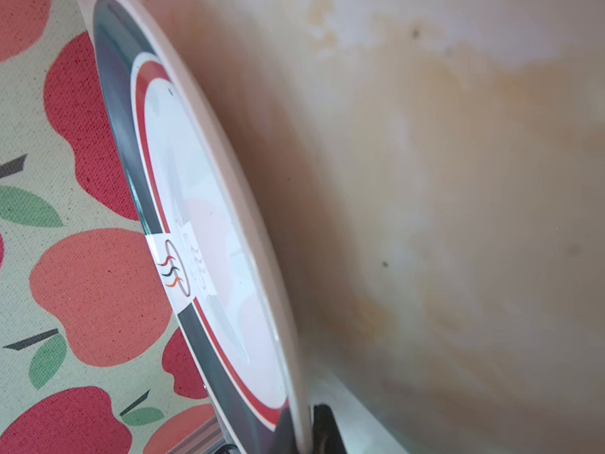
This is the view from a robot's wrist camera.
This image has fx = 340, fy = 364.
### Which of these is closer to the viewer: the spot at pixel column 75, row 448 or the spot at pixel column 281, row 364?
spot at pixel column 281, row 364

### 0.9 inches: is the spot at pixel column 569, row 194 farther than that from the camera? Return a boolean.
true

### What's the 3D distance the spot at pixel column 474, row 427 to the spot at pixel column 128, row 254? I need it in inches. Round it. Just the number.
16

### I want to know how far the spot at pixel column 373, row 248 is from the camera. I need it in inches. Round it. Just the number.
3

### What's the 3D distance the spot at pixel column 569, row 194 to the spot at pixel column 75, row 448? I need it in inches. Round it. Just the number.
24

